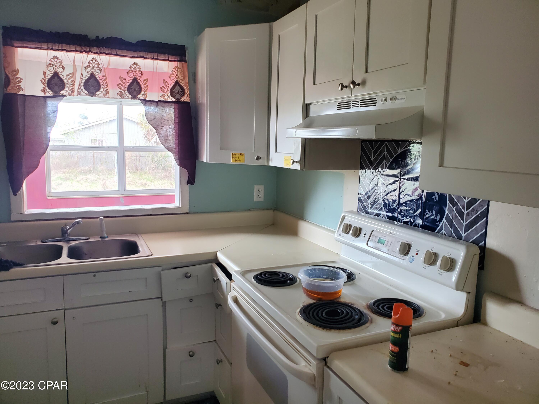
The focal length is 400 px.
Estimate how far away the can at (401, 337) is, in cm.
110.2
